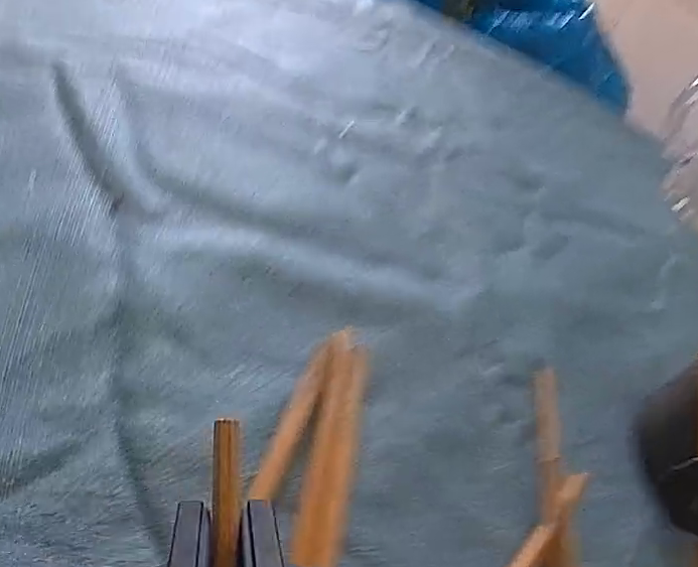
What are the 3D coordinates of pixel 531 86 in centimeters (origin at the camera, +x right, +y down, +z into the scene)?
(16.5, -17.4, 51.3)

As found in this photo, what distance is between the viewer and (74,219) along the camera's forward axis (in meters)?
0.22

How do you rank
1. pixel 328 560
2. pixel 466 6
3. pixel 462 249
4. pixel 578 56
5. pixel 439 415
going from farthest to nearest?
pixel 466 6 > pixel 578 56 > pixel 462 249 > pixel 439 415 > pixel 328 560

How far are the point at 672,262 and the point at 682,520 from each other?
13.72 inches

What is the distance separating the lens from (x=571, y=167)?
0.44 meters

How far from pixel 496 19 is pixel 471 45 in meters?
0.11

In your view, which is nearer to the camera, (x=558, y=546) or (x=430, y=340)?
(x=558, y=546)

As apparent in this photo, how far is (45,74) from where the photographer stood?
10.45 inches

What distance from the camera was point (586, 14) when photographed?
23.85 inches

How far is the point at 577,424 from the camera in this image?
27.6cm

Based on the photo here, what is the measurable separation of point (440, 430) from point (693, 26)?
33.87 inches

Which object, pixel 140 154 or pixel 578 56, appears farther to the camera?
pixel 578 56

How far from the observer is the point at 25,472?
0.15m

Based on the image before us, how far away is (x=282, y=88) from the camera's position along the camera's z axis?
0.34m

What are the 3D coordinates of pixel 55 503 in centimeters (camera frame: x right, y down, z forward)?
(-8.3, 6.2, 15.4)

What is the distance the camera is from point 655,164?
1.831 ft

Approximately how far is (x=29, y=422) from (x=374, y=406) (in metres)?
0.12

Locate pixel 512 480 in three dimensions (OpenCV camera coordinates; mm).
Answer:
(69, 77, 237)

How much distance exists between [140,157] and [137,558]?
17.0 cm

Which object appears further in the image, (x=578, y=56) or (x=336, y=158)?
(x=578, y=56)

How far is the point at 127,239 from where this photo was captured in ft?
0.73

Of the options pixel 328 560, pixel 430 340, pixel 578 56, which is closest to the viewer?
pixel 328 560

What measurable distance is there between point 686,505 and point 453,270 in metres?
0.17
